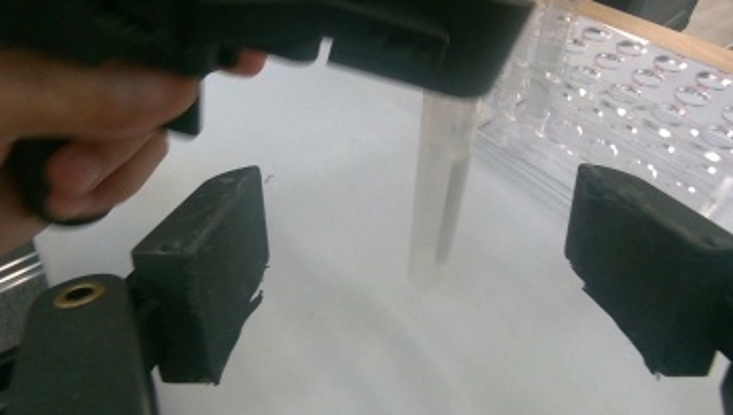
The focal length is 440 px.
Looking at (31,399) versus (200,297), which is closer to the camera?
(31,399)

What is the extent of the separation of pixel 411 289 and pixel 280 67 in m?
0.25

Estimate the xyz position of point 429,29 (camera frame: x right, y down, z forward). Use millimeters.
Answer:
(13, -35, 86)

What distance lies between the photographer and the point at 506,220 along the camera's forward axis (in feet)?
0.84

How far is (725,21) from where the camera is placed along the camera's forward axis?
1.93 m

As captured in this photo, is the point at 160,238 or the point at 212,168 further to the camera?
the point at 212,168

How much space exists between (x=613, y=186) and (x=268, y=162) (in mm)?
245

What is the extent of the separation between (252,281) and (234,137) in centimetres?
24.7

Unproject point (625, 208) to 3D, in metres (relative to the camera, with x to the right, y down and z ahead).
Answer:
(0.051, 0.000, 0.083)

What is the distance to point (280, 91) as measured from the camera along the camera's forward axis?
1.177 ft

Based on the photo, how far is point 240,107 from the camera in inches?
13.64

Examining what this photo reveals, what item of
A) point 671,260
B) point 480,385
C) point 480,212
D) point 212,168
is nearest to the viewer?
point 671,260

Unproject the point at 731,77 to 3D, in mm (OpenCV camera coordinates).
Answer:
(201, -71, 228)

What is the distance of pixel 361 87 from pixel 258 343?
225 millimetres

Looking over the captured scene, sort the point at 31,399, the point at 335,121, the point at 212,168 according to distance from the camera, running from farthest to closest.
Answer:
1. the point at 335,121
2. the point at 212,168
3. the point at 31,399

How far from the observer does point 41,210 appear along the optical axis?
13.1 cm

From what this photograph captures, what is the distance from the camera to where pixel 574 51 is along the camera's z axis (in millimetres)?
253

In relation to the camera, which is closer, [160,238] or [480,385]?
[160,238]

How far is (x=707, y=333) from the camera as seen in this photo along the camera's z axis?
73mm

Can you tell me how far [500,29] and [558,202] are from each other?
0.20 metres

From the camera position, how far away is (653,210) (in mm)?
78

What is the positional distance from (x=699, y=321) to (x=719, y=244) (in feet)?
0.05

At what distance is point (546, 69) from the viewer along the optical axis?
0.24m
